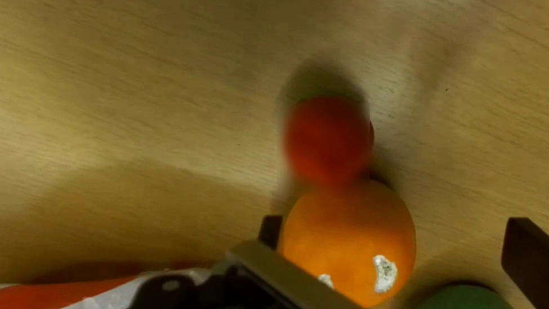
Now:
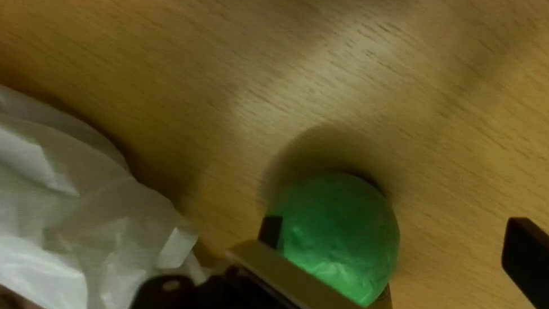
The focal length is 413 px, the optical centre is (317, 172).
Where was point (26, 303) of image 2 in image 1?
out of view
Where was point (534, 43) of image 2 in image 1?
out of view
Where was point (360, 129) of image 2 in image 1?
[475, 253]
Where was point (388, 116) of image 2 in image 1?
[497, 240]
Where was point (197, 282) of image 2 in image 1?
on the gripper
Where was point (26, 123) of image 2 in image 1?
hidden
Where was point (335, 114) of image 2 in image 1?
[453, 245]
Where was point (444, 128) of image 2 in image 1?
hidden
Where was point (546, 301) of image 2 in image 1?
on the gripper
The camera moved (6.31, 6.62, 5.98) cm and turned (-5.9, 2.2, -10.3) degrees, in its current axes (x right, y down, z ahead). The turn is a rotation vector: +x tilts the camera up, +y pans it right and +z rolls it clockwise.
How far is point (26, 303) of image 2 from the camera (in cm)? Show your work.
Match in image 1: out of view, so can't triangulate
Depth by eye ≈ 21.8 cm
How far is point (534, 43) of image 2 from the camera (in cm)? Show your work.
Match in image 1: out of view, so can't triangulate
Depth by eye ≈ 19.1 cm
